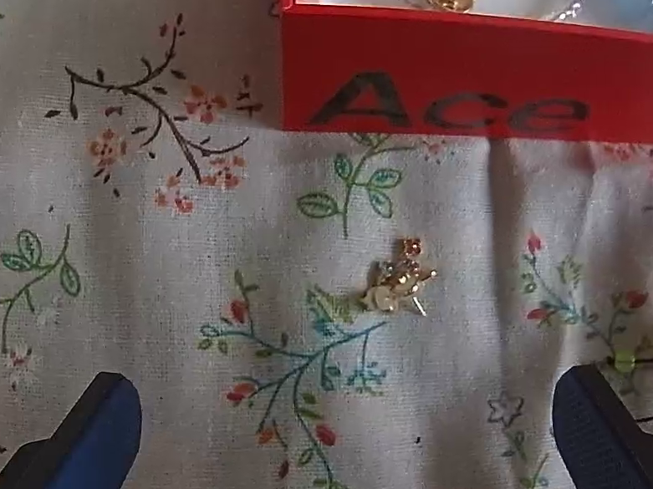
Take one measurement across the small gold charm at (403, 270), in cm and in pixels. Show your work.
Real size ~ 2.0 cm
Endpoints: (392, 312), (413, 238)
Apparent size = sqrt((413 - 392)**2 + (312 - 238)**2) = 77 px
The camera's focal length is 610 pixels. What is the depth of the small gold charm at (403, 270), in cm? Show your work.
Depth = focal length * real size / apparent size = 610 * 2.0 / 77 = 15.8 cm
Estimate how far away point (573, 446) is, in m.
0.101
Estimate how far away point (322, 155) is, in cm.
16.0
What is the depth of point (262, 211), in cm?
15.3
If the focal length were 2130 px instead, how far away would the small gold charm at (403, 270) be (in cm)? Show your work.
Depth = focal length * real size / apparent size = 2130 * 2.0 / 77 = 55.3 cm
